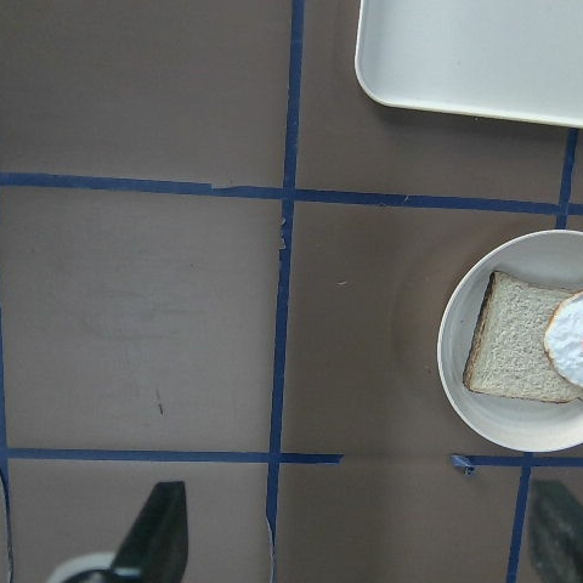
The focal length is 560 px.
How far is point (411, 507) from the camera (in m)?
0.54
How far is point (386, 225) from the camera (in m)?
0.48
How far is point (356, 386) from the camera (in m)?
0.51
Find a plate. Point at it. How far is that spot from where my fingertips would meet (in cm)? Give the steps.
Where the fingertips would meet: pixel (353, 495), depth ≈ 16.0 cm
Plate: pixel (575, 260), depth ≈ 49.2 cm
Forward = object depth - fingertip depth = 49.2 - 16.0 = 33.2 cm
Right of the fingertips ≈ 22.0 cm
Down from the fingertips ≈ -8.7 cm
Total distance = sqrt(forward^2 + right^2 + down^2) = sqrt(33.2^2 + 22.0^2 + (-8.7)^2) = 40.8 cm
